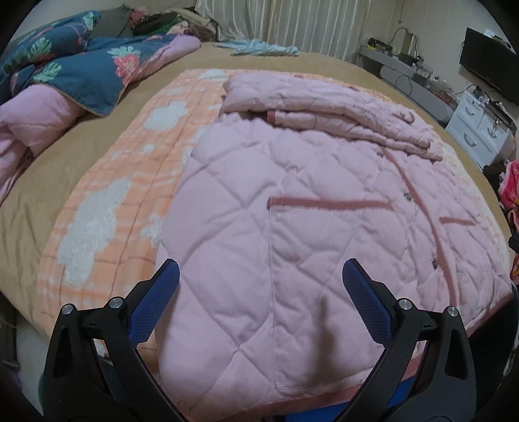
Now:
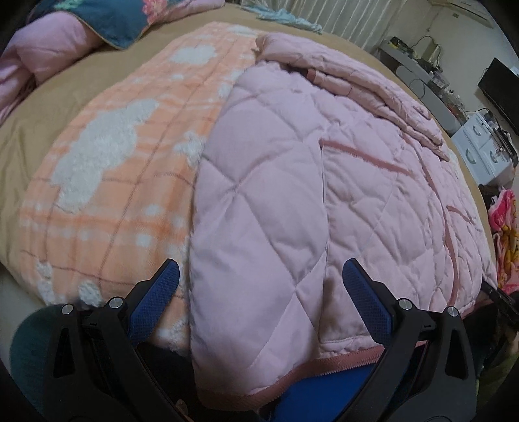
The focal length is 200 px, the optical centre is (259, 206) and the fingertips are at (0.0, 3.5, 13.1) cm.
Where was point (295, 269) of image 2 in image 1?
[234, 334]
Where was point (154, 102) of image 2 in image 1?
[127, 182]
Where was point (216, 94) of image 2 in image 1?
[179, 164]
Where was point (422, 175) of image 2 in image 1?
[403, 195]
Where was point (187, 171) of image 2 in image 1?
[151, 253]
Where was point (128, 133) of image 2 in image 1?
[109, 217]
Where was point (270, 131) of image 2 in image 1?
[211, 209]
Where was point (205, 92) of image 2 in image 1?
[171, 162]
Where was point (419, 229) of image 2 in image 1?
[391, 268]
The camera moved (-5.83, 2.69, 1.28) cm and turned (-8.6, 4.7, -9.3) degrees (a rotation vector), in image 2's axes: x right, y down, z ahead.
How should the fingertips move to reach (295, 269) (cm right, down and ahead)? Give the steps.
Same point in image 1: (234, 334)
Lens distortion: too large to triangulate
Estimated depth ≈ 10.8 cm
Right of the camera ≈ 2.1 cm
Down from the camera ≈ 3.6 cm
From the fingertips = (right, down, depth) - fingertips = (2.1, 3.6, 10.8) - (0.0, 3.5, 13.1) = (2.1, 0.1, -2.3) cm
Between the fingers? maybe
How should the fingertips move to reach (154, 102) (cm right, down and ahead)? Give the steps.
Same point in image 1: (127, 182)
Lens distortion: too large to triangulate
Estimated depth ≈ 18.4 cm
Right of the camera ≈ -12.1 cm
Down from the camera ≈ -12.0 cm
From the fingertips = (right, down, depth) - fingertips = (-12.1, -12.0, 18.4) - (0.0, 3.5, 13.1) = (-12.1, -15.5, 5.3) cm
Between the fingers? no
